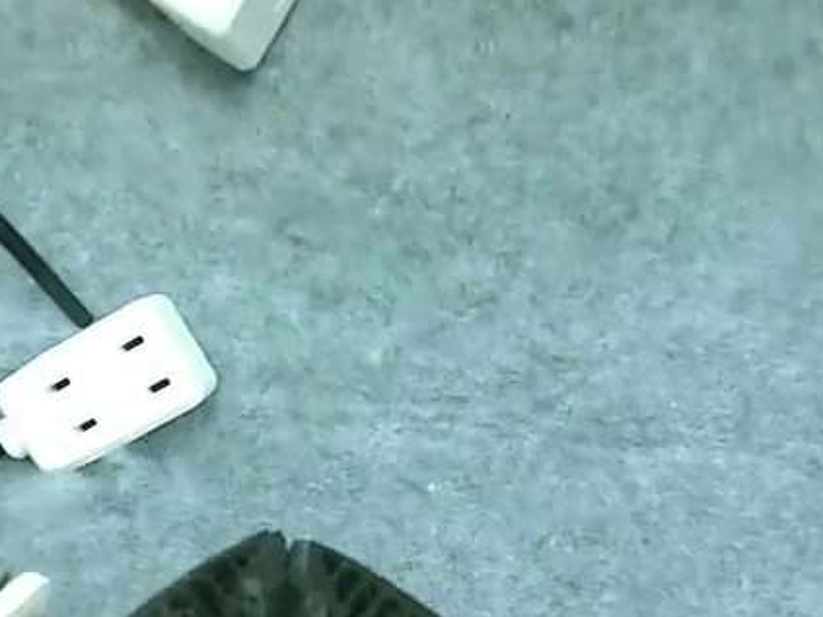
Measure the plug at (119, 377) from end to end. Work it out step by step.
Actual size ~ 5.8 cm
Endpoints: (0, 443), (193, 338)
Size in pixels = sqrt((193 - 0)**2 + (443 - 338)**2) = 220 px
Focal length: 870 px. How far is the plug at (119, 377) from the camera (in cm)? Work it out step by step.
Distance from the camera = focal length * actual size / size in pixels = 870 * 5.8 / 220 = 22.9 cm
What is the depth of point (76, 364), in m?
0.214
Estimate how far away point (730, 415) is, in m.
0.238
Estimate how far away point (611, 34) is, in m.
0.219
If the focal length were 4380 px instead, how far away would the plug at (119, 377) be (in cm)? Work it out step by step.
Distance from the camera = focal length * actual size / size in pixels = 4380 * 5.8 / 220 = 115.5 cm
